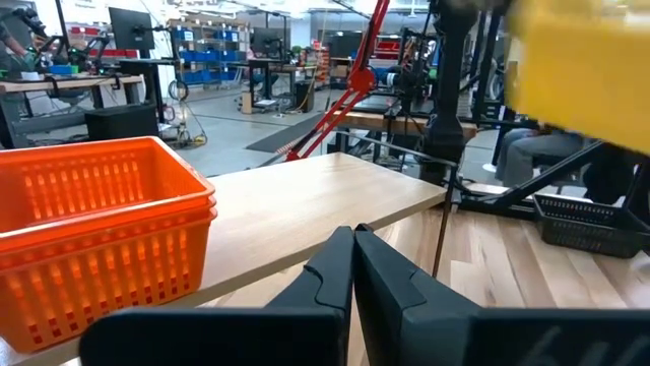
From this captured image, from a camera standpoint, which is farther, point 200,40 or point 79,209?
point 200,40

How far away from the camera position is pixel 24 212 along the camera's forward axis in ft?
0.80

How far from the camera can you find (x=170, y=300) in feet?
0.66

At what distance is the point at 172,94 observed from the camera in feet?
13.29

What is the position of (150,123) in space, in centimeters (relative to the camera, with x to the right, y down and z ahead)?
(-172.6, -60.6, 320.3)

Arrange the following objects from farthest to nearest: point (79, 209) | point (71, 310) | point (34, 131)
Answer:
point (34, 131) > point (79, 209) > point (71, 310)

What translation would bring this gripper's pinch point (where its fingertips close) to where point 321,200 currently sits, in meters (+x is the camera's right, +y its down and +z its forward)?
(-0.016, -0.003, 0.244)

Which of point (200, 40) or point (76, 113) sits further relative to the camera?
point (200, 40)

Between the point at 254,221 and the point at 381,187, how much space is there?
16.4cm

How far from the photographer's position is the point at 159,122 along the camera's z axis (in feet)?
12.18

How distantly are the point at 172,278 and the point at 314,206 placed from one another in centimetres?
16.6

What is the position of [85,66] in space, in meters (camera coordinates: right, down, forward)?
(-2.235, -1.100, 3.014)

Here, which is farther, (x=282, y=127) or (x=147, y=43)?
(x=282, y=127)

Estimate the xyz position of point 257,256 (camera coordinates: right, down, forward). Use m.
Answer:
(-0.053, 0.054, 0.252)

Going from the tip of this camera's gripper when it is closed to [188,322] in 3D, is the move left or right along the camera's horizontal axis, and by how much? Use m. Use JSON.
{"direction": "left", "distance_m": 0.024}

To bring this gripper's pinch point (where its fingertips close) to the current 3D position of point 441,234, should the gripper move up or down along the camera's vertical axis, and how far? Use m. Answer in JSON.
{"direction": "down", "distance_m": 0.043}

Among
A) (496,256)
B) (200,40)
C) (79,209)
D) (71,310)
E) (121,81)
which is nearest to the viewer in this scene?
(71,310)

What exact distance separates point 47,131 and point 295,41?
3229 mm

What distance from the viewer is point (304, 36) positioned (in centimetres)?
478.4

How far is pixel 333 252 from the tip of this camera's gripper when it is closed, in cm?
2.8

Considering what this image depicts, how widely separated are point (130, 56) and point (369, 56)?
3938mm

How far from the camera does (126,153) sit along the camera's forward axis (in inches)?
10.80

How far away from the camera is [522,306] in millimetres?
421

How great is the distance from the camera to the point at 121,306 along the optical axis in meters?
0.18

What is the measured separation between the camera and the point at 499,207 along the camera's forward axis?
26.07 inches

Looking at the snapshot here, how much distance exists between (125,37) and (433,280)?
165.37 inches

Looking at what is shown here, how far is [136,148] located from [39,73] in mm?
3315
